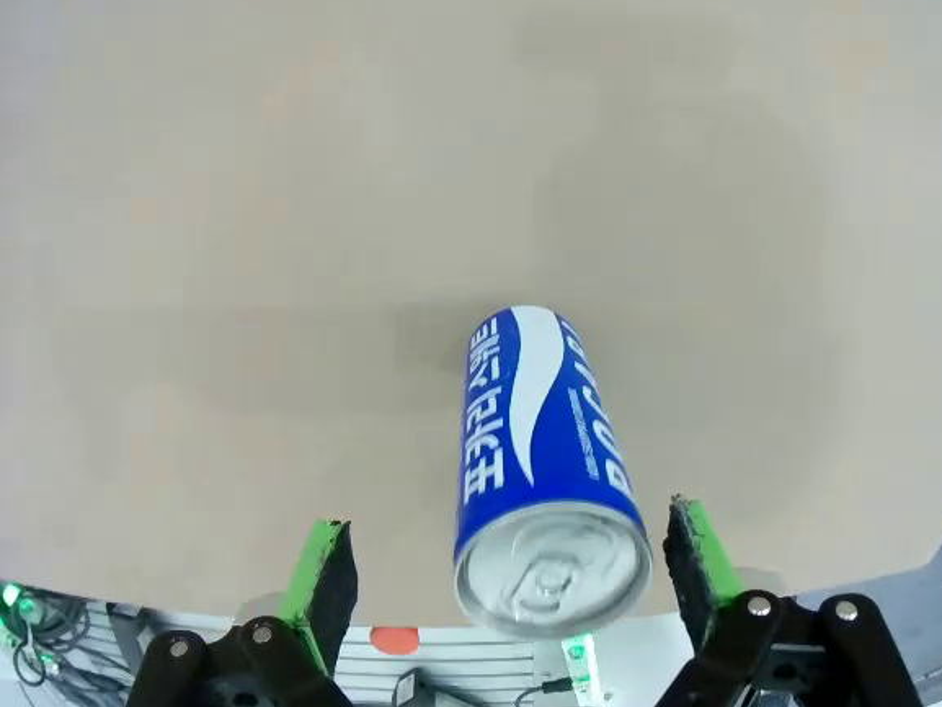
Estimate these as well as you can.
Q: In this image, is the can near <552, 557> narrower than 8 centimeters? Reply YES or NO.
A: YES
